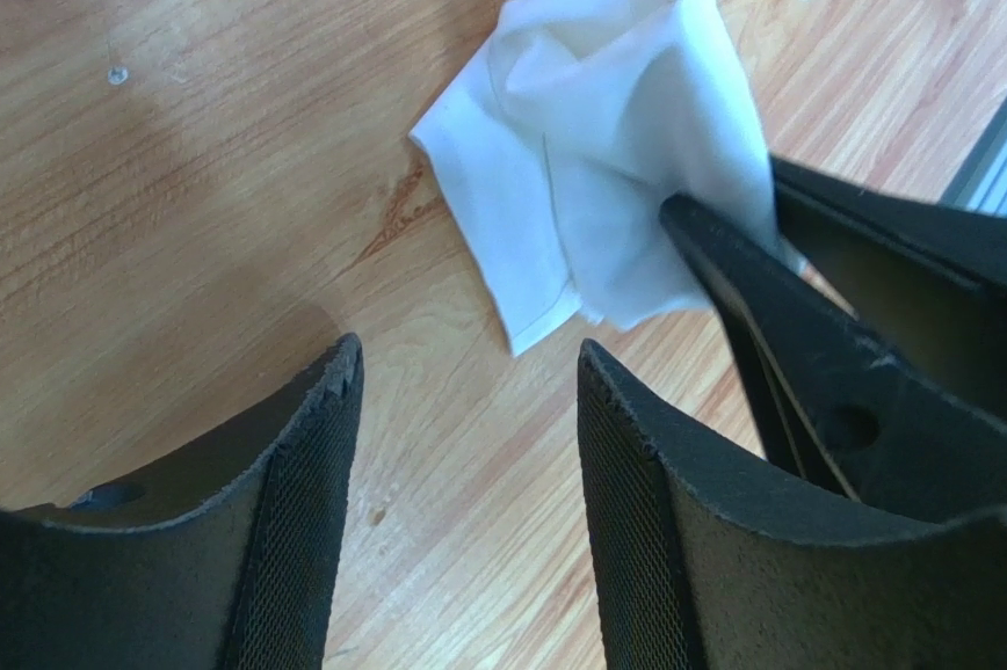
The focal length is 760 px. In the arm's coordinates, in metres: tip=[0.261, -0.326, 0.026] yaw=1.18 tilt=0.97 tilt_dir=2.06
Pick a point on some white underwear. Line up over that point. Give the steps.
White underwear: at (589, 131)
Going straight down, the gripper lands at: (407, 334)
Gap right in the picture ≈ 0.031 m
Gap up in the picture ≈ 0.044 m
Picture right, in the arm's axes = (cos(yaw), sin(yaw)) = (cos(1.18), sin(1.18)) = (0.381, 0.925)
Picture up, in the arm's axes = (-sin(yaw), cos(yaw)) = (-0.925, 0.381)
Move = gap right * picture right + gap up * picture up = 0.031 * (0.381, 0.925) + 0.044 * (-0.925, 0.381) = (-0.029, 0.045) m
Goal = tip + move = (0.261, -0.326) + (-0.029, 0.045) = (0.232, -0.281) m
Length of the move = sqrt((-0.029)^2 + 0.045^2) = 0.054 m
Lined up before the move (within 0.02 m)? 0.054 >= 0.02, so no
